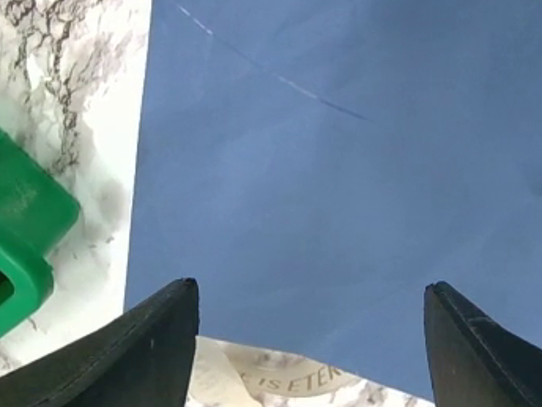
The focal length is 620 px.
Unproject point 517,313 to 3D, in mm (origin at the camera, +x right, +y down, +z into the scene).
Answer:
(113, 50, 272)

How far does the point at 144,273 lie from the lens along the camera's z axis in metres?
0.32

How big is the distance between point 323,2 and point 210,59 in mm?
53

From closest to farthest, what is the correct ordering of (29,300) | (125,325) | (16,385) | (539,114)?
(16,385) < (125,325) < (539,114) < (29,300)

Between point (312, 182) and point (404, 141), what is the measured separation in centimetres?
4.5

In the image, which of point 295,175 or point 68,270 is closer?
point 295,175

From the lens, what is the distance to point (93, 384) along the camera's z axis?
3.46 inches

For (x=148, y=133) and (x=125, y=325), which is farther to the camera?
(x=148, y=133)

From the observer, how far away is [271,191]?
0.28 meters

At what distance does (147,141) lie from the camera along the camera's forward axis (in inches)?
11.14

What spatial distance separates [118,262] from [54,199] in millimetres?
48

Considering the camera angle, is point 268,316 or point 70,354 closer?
point 70,354

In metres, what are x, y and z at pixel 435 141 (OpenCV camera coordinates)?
(0.066, -0.025, 0.244)

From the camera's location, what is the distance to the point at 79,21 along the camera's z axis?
0.26 m

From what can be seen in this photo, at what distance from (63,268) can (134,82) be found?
12.4cm

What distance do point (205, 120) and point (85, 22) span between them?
0.202 ft

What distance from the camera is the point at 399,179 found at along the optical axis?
25.7 cm

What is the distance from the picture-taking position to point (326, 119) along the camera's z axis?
0.25 meters

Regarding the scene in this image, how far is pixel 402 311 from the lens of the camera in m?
0.29

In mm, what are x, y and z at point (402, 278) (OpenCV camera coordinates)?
(61, 35, 282)

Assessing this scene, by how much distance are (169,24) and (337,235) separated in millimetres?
115

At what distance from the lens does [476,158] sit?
242 millimetres

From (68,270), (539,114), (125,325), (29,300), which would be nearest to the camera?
(125,325)
